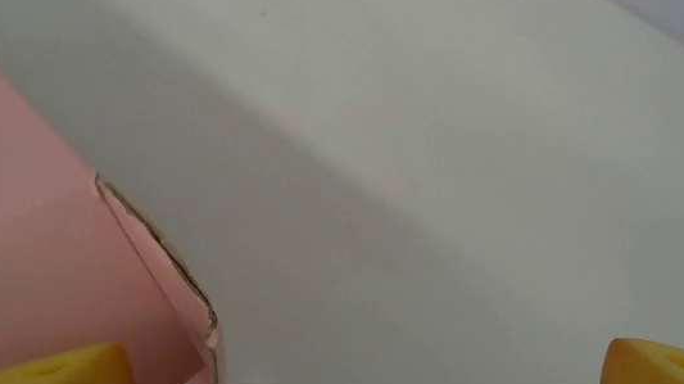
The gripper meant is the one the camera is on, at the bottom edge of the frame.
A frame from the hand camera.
Is it an upward or downward move in the gripper's image to point at the paper box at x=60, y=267? Tell me briefly. Answer: Up in the wrist-cam view.
How far should you strafe to line up with the paper box? Roughly is fine. Tell me briefly. Answer: Estimate: 6 centimeters to the left.
